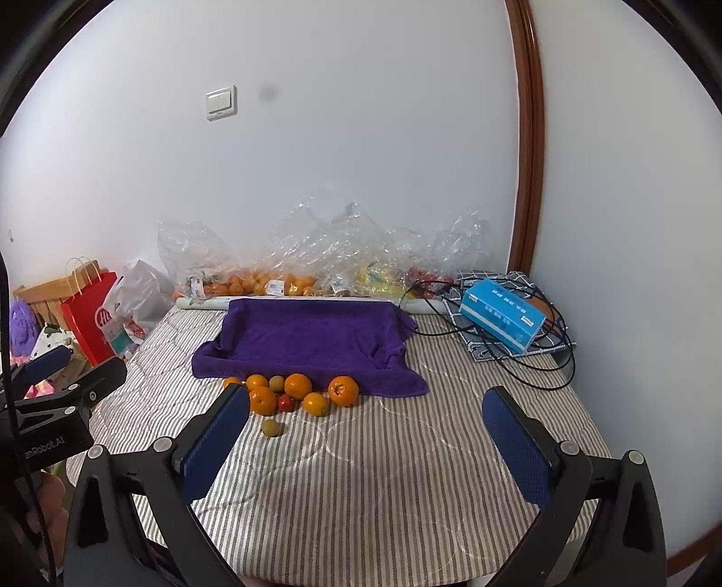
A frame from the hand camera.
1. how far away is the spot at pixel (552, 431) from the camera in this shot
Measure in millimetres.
316 mm
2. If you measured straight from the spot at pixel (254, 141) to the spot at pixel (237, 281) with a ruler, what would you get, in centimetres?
36.9 cm
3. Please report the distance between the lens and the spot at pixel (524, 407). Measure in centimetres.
36.5 cm
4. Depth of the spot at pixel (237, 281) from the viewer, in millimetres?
675 mm
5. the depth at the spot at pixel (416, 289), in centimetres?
59.7 cm
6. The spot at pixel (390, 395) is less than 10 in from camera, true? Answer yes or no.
no
